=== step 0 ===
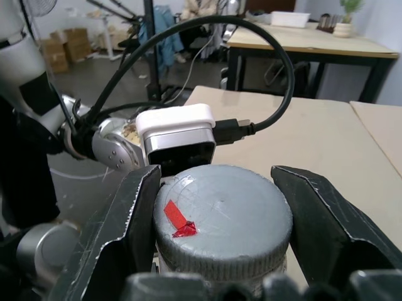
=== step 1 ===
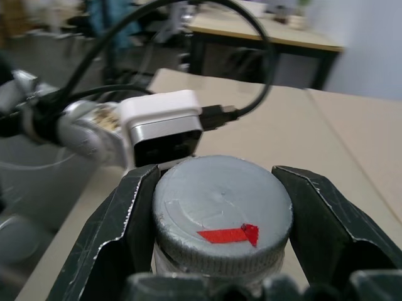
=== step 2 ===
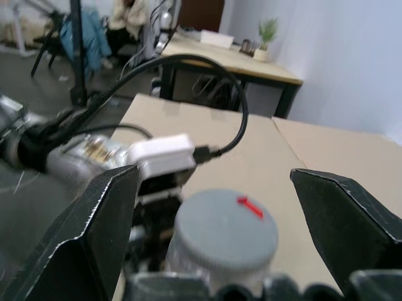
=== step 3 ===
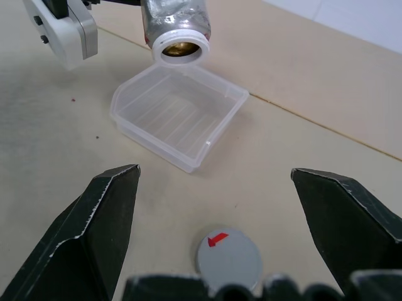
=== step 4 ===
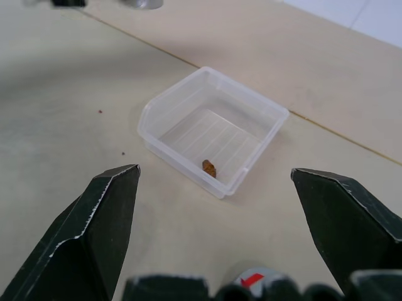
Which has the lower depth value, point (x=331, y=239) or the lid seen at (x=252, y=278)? point (x=331, y=239)
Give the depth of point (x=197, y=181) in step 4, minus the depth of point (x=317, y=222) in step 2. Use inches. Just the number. 4.8
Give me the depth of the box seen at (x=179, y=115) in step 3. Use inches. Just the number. 10.6
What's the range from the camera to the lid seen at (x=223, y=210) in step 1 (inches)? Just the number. 3.0
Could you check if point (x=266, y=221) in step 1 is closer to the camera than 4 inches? yep
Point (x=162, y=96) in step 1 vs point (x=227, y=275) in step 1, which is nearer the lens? point (x=227, y=275) in step 1
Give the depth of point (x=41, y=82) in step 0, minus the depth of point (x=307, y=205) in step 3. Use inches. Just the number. 6.9
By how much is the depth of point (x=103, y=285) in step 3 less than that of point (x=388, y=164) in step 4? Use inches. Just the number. 8.0
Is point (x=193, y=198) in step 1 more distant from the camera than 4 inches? nope
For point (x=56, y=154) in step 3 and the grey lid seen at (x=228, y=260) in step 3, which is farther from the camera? point (x=56, y=154) in step 3
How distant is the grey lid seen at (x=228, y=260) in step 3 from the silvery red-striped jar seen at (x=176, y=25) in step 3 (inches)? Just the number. 7.1
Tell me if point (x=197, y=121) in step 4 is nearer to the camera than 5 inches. nope
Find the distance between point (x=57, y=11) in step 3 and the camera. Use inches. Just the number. 7.2
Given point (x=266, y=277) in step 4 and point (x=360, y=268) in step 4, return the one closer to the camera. point (x=360, y=268) in step 4
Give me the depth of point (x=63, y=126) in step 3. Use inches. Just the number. 8.9
